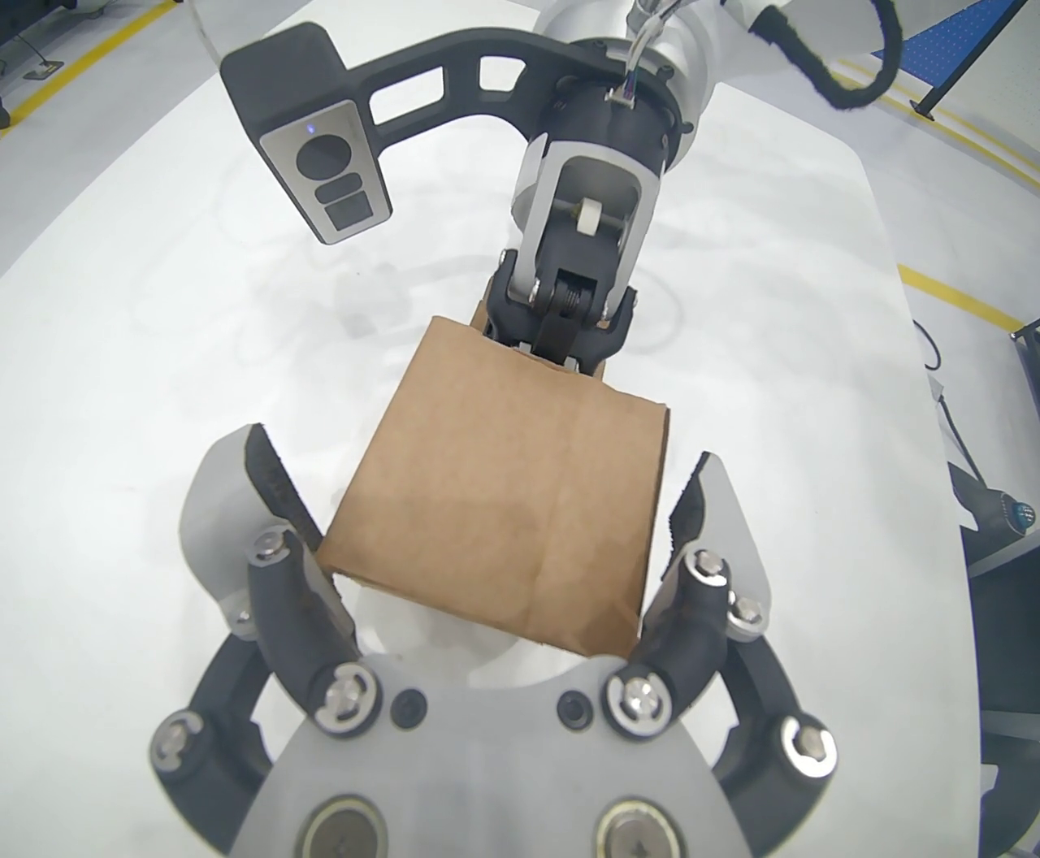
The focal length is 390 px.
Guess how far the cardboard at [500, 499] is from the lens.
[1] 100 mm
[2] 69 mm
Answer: 1
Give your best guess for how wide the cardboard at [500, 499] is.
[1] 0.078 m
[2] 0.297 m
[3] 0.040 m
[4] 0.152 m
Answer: 1
